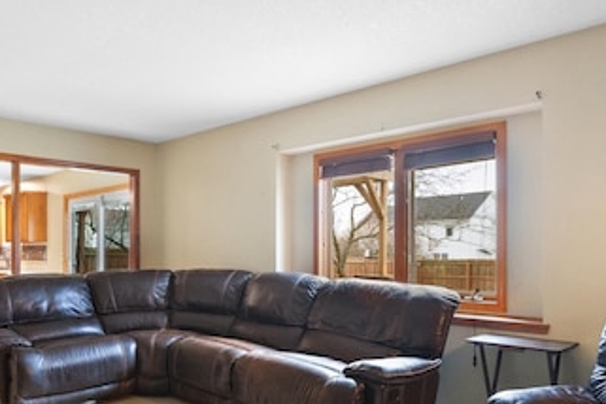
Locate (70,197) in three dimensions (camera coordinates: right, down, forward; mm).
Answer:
(-3549, -71, 7402)

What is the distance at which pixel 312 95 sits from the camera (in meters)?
4.48

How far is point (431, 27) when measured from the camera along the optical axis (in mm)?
3220

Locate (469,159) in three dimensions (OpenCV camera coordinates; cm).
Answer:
(113, -28, 395)

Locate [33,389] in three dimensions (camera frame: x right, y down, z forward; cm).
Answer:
(-187, 130, 324)

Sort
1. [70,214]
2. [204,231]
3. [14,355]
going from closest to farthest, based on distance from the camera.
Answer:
[14,355] → [204,231] → [70,214]

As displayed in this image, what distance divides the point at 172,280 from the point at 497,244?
285 cm

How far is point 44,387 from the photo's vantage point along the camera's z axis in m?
3.30

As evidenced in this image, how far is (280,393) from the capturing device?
10.1 ft

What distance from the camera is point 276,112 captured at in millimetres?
4962

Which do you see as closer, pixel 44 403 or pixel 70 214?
pixel 44 403

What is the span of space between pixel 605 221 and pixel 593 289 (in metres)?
0.39

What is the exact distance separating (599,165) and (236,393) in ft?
8.41

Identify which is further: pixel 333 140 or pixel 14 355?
pixel 333 140

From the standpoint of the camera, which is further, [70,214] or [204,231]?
[70,214]

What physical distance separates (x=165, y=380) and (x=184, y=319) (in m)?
0.79

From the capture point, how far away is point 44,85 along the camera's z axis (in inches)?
152

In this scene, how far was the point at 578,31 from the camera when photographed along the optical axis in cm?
342

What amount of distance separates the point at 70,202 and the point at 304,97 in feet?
15.2

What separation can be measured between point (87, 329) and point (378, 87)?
3110 millimetres

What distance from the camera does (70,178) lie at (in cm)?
737

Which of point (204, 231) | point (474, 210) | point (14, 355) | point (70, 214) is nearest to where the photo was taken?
point (14, 355)

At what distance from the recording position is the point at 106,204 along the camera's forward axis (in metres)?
6.71
